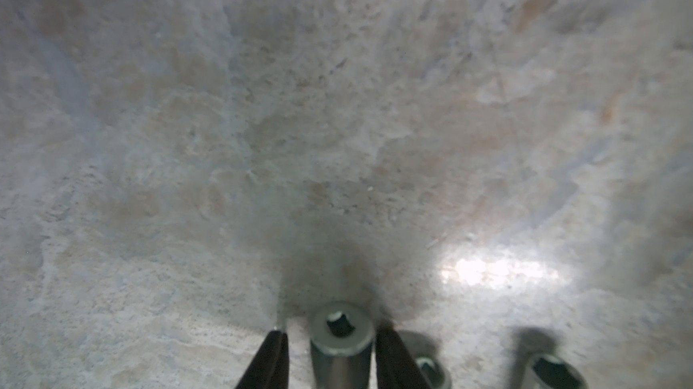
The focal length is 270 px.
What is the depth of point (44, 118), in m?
0.083
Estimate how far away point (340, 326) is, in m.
0.085
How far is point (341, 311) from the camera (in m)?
0.087
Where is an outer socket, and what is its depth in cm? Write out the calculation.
Position in the image: (342, 332)
Endpoints: (312, 366), (370, 363)
Size in pixels = √((370 - 312)² + (366 - 363)²) = 58 px
True size ≈ 1.8 cm
Depth = focal length · true size / size in pixels = 270 · 1.8 / 58 = 8.4 cm
